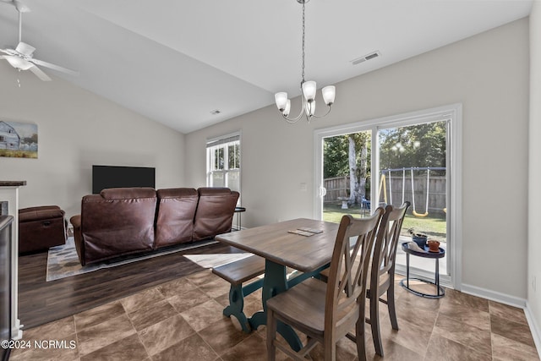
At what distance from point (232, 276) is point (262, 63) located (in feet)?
8.96

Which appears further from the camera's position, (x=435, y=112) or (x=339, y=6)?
(x=435, y=112)

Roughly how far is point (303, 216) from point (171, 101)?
388 cm

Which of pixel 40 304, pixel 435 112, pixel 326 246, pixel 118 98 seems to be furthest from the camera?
pixel 118 98

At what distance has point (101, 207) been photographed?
2.64 meters

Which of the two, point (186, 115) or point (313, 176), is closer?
point (313, 176)

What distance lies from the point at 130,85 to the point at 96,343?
484 centimetres

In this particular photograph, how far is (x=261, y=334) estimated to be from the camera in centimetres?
167

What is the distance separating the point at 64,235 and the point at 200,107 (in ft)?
11.0

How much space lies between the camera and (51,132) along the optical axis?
16.7 ft

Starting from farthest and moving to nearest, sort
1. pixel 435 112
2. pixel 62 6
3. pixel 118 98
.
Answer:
pixel 118 98, pixel 62 6, pixel 435 112

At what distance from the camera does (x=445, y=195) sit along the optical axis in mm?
2475

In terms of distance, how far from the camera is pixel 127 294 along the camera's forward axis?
2.21m

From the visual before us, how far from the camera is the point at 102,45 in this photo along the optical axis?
12.0ft

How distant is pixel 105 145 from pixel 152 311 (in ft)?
17.5

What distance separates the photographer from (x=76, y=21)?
10.7ft

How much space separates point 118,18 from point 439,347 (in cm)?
459

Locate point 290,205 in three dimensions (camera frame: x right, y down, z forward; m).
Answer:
(0.35, 0.44, 3.97)

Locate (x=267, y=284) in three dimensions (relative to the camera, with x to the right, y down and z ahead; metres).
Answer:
(-0.02, 0.71, 1.56)

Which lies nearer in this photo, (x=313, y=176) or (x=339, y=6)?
(x=339, y=6)

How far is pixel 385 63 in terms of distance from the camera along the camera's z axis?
2781 millimetres

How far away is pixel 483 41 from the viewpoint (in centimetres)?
218

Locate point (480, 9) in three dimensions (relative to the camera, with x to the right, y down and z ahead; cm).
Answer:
(180, -147, 195)
